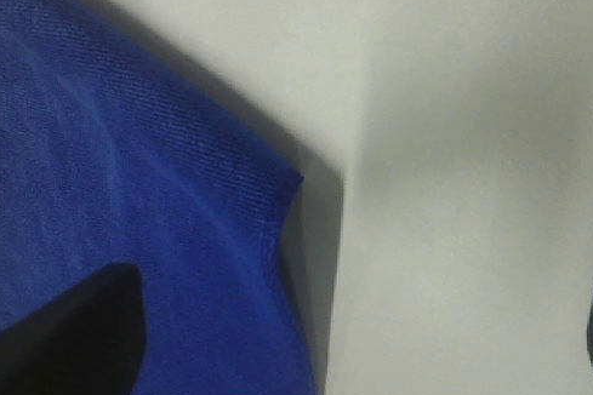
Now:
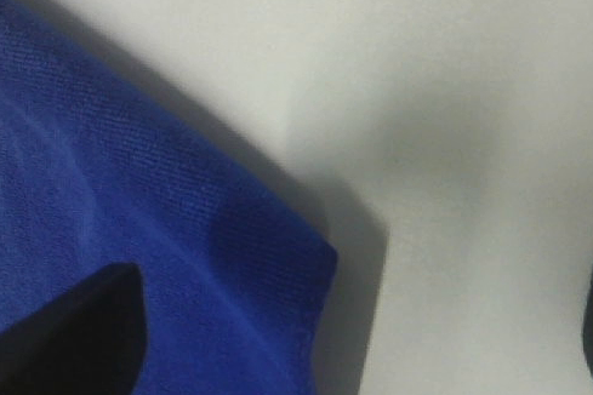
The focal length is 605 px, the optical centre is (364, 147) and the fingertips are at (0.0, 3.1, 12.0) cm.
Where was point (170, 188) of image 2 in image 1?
[165, 126]
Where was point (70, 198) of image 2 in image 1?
[99, 148]
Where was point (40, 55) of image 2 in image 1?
[66, 23]
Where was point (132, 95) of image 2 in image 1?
[137, 52]
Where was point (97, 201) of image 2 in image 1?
[116, 146]
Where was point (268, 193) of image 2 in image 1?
[244, 129]
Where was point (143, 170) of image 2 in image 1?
[145, 112]
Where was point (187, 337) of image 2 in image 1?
[193, 262]
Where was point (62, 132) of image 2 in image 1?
[85, 87]
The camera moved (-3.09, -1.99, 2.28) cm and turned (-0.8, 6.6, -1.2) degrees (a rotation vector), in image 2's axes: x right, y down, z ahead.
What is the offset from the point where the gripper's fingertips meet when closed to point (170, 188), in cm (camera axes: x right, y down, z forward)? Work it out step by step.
Same point in image 1: (165, 126)
Lens distortion: small
Corrected for the turn = (165, 126) rotated by (0.8, -6.6, 1.2) degrees = (85, 111)
Shift in x = 85 - 170 = -85 px
Pixels from centre = 85 - 364 = -279 px
Depth = (focal length · move right - pixels from centre · move ahead) / shift = (605 · (-3.09) - (-279) · 2.28) / (-85) = (-1869.45 - (-636.12)) / (-85) = -1233.33 / (-85) = 14.5 cm
Right of the camera = (x - centre x) · depth / focal length = (170 - 364) · 14.5 / 605 = -4.6 cm
Down from the camera = (y - centre y) · depth / focal length = (188 - 147) · 14.5 / 605 = 1.0 cm
Offset = (right, down, depth) - fingertips = (-4.6, 1.0, 14.5) - (0.0, 3.1, 12.0) = (-4.6, -2.1, 2.5) cm
Would closing now pinch that exact spot? no
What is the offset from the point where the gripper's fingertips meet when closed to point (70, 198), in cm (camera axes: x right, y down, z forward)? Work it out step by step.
Same point in image 1: (99, 148)
Lens distortion: small
Corrected for the turn = (99, 148) rotated by (0.8, -6.6, 1.2) degrees = (11, 133)
Shift in y = 133 - 198 = -65 px
Pixels from centre = 133 - 147 = -14 px
Depth = (focal length · move down - pixels from centre · move ahead) / shift = (605 · (-1.99) - (-14) · 2.28) / (-65) = (-1203.95 - (-31.92)) / (-65) = -1172.03 / (-65) = 18.0 cm
Right of the camera = (x - centre x) · depth / focal length = (70 - 364) · 18.0 / 605 = -8.7 cm
Down from the camera = (y - centre y) · depth / focal length = (198 - 147) · 18.0 / 605 = 1.5 cm
Offset = (right, down, depth) - fingertips = (-8.7, 1.5, 18.0) - (0.0, 3.1, 12.0) = (-8.7, -1.6, 6.0) cm
Would closing now pinch that exact spot? no
